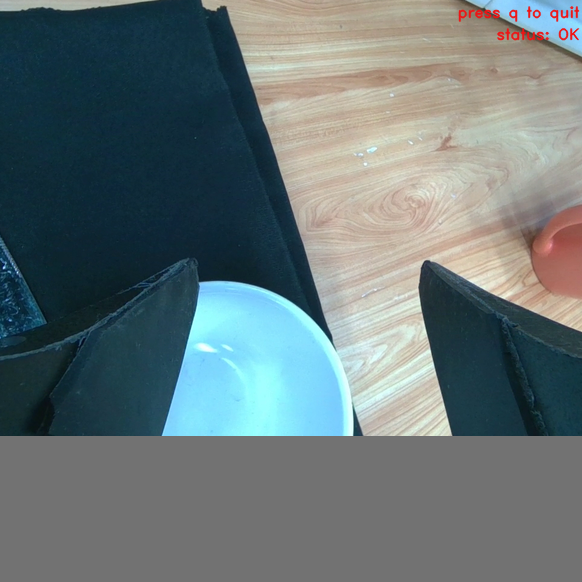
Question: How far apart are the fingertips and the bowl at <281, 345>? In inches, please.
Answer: 2.1 inches.

